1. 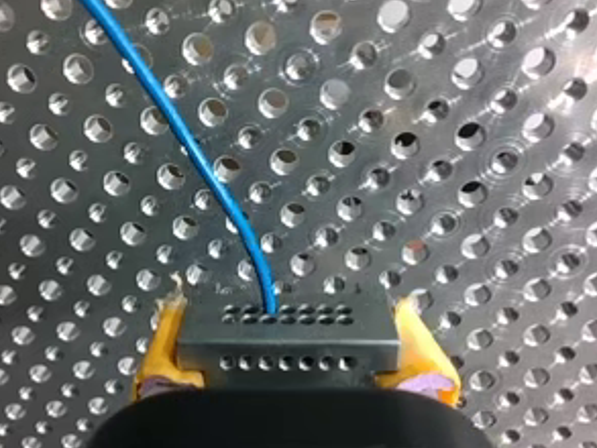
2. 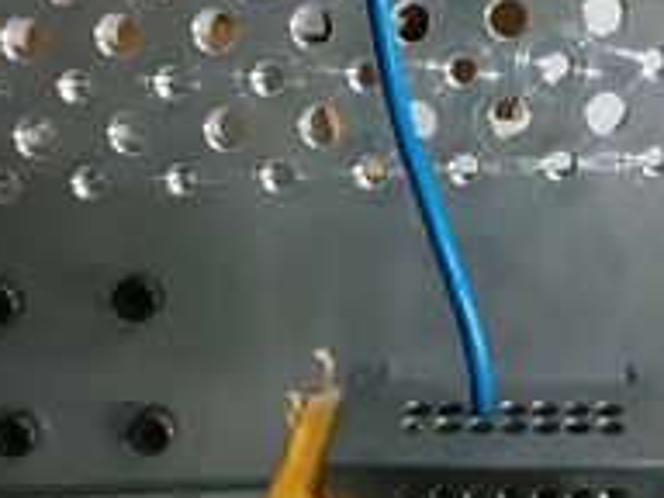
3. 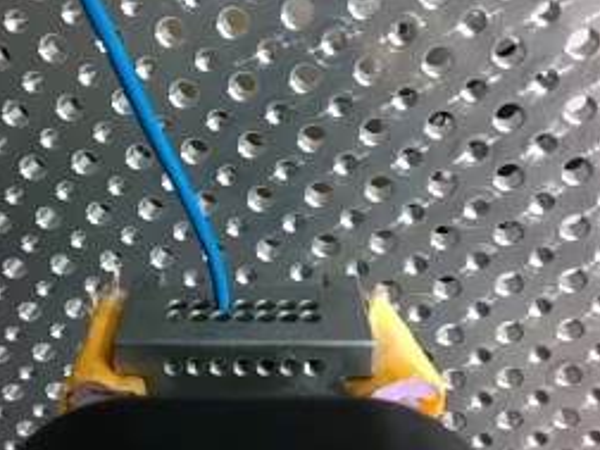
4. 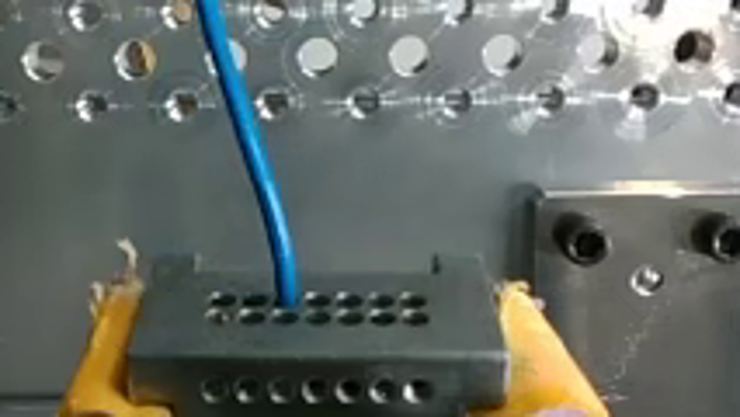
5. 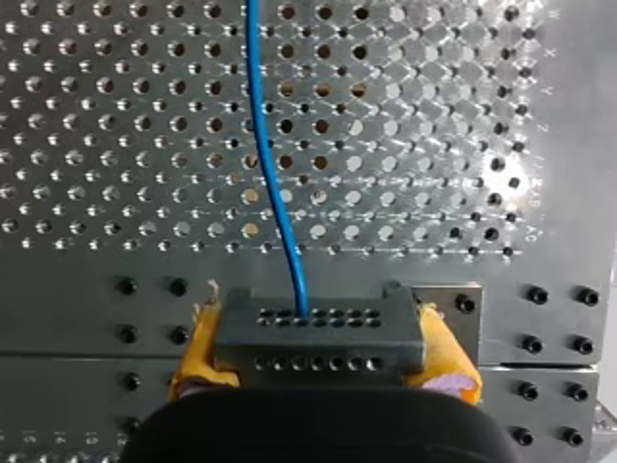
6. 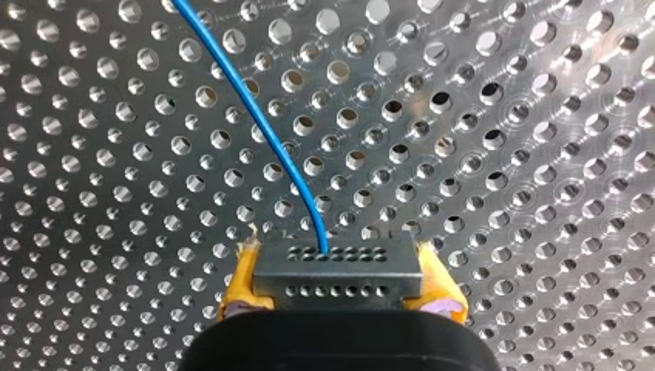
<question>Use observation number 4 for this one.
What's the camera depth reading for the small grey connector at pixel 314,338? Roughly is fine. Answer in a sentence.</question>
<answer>The depth is 4in.</answer>
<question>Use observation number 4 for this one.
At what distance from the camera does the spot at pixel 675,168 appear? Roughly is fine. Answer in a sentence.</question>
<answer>The depth is 9in.</answer>
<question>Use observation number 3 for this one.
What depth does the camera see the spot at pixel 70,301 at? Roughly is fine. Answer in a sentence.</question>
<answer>It's 11in away.</answer>
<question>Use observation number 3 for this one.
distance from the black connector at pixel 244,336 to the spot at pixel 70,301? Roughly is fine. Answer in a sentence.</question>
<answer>My estimate is 7in.</answer>
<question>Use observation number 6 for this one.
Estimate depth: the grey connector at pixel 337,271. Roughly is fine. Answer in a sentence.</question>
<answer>The camera is 5in from the grey connector at pixel 337,271.</answer>
